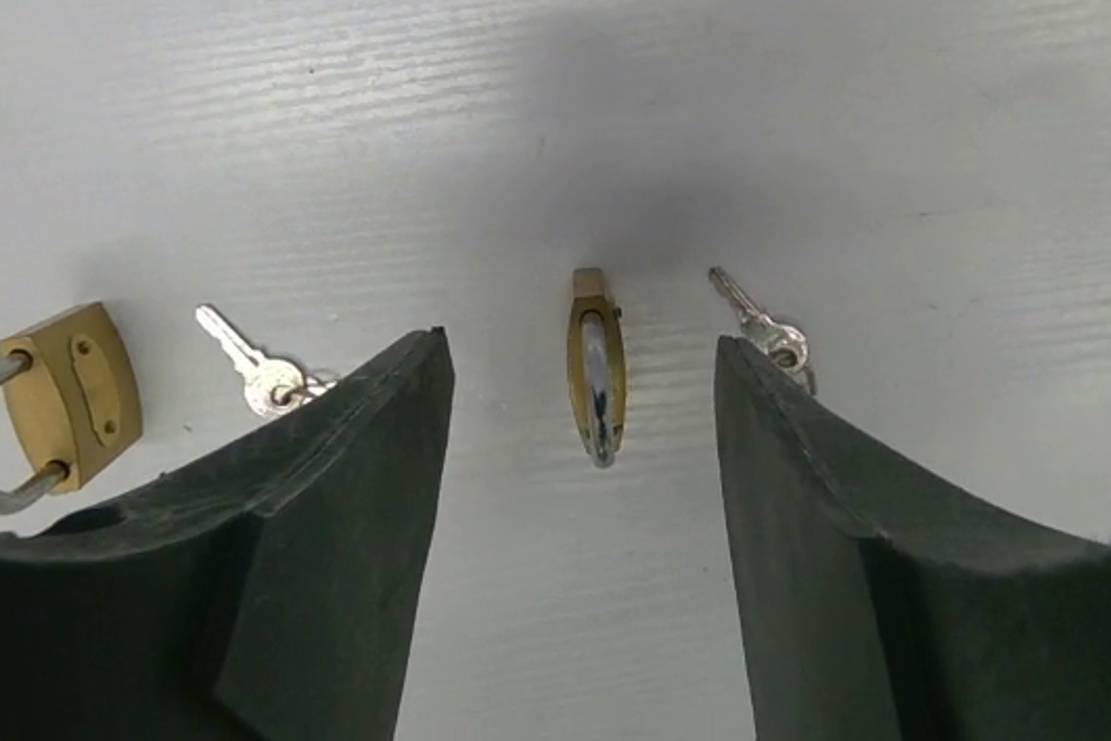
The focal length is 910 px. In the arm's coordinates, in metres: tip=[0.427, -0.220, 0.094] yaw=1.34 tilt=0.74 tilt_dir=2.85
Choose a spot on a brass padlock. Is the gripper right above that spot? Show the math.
Brass padlock: pixel (61, 373)
Where the gripper would land: (579, 267)
Gap right in the image ≈ -0.115 m
Gap up in the image ≈ -0.019 m
Image right, in the arm's axes = (cos(yaw), sin(yaw)) = (cos(1.34), sin(1.34)) = (0.229, 0.973)
Image up, in the arm's axes = (-sin(yaw), cos(yaw)) = (-0.973, 0.229)
Move = gap right × image right + gap up × image up = -0.115 × (0.229, 0.973) + (-0.019) × (-0.973, 0.229) = (-0.008, -0.116) m
Target = tip + move = (0.427, -0.220) + (-0.008, -0.116) = (0.419, -0.336) m
Length of the move = √((-0.008)² + (-0.116)²) = 0.116 m
Lined up (within 0.02 m)? 0.116 ≥ 0.02, so no
